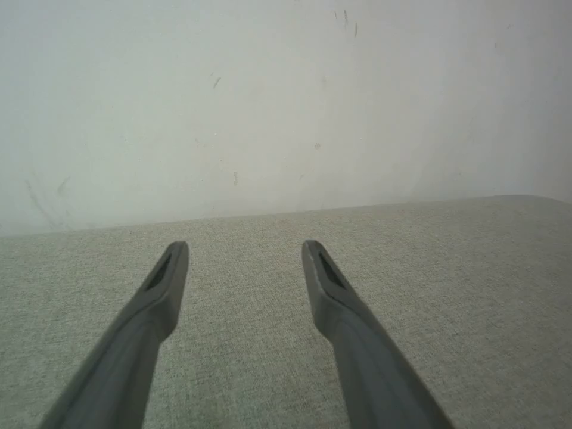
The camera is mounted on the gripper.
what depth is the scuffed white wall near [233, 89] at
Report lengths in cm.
36.1 cm.
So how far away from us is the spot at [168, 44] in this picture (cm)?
31.0 cm.
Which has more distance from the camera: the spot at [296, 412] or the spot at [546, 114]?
The spot at [546, 114].
